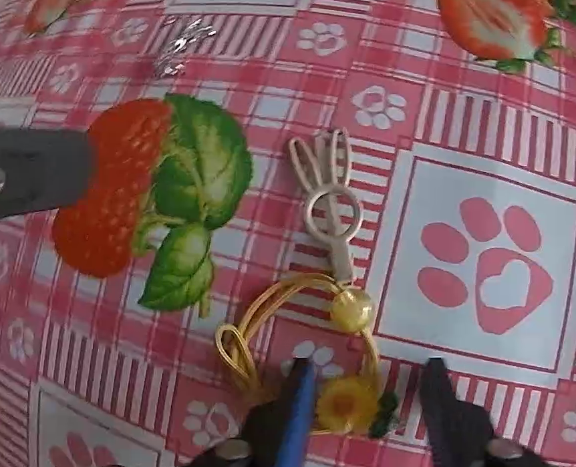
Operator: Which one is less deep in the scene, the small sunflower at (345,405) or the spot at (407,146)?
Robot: The small sunflower at (345,405)
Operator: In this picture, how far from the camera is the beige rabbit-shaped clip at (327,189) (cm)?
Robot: 13.6 centimetres
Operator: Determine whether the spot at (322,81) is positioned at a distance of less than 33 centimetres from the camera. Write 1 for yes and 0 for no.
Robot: 1
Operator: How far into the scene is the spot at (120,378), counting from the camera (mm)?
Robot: 139 millimetres
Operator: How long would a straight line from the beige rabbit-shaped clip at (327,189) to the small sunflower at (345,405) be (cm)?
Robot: 7.0 centimetres
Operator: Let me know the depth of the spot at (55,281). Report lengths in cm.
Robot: 15.4 centimetres
